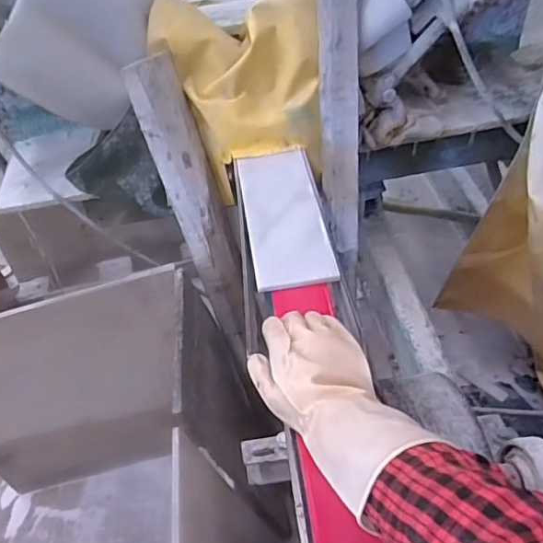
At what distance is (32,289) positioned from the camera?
172.9cm

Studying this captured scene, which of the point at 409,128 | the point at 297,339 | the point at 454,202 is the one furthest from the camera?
the point at 454,202

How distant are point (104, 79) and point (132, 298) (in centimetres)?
36.1

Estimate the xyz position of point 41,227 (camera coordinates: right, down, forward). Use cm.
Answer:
(-71.4, -13.3, 160.3)

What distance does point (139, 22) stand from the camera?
86.5cm

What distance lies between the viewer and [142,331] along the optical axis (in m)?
1.013

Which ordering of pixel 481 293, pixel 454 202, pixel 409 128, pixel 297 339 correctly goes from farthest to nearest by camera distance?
pixel 454 202
pixel 481 293
pixel 409 128
pixel 297 339

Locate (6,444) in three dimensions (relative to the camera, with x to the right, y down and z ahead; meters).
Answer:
(-0.613, 0.398, 1.130)

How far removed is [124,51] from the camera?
0.858 meters

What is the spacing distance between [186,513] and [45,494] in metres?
0.768

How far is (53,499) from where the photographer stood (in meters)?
1.243

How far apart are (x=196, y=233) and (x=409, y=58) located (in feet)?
1.462

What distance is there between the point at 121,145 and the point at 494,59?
756 mm

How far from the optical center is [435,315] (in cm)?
159.4

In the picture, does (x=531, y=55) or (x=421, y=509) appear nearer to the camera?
(x=421, y=509)

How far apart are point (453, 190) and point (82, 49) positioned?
4.111ft

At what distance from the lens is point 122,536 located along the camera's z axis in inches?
45.52

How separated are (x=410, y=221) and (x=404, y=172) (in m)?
0.796

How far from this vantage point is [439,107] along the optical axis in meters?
1.029

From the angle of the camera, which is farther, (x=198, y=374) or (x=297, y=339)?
(x=198, y=374)

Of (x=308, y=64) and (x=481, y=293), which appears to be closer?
(x=308, y=64)

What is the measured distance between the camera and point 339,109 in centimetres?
90.5

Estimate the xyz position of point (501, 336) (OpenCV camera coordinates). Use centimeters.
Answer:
(63.2, 19.1, 156.1)
